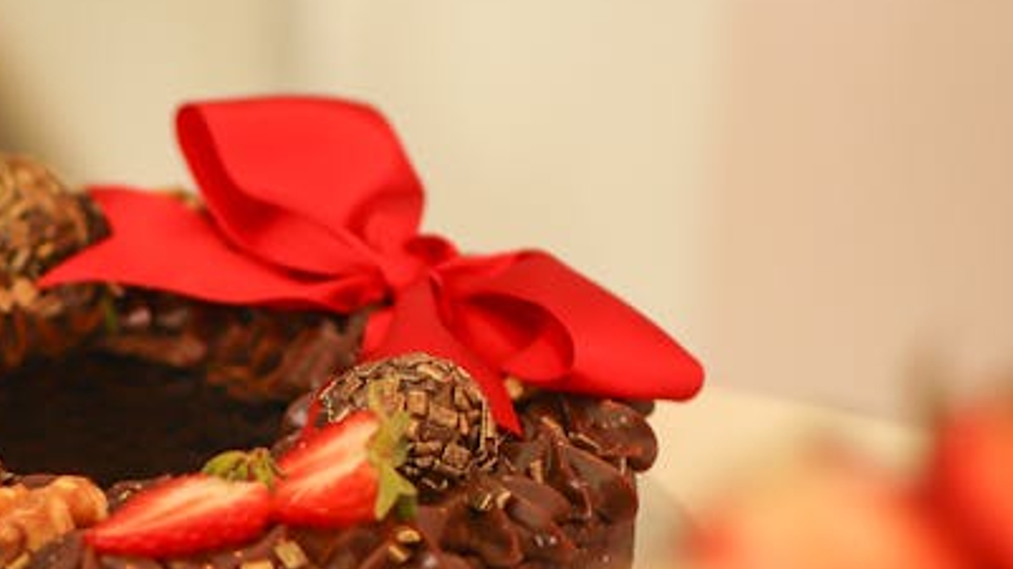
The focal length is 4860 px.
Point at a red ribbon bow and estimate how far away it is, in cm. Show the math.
Position in the image: (367, 254)
Edge pixels: (107, 185), (698, 378)
Span in pixels = √((698 − 107)² + (378 − 185)²) = 622 px
Actual span ≈ 13.8 cm
Depth = focal length × actual span ÷ span in pixels = 4860 × 13.8 ÷ 622 = 107.8 cm
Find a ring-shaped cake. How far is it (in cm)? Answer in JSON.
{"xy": [87, 519], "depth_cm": 98.9}
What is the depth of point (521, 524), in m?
0.992
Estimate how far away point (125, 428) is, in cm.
113.8
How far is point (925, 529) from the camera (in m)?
0.621
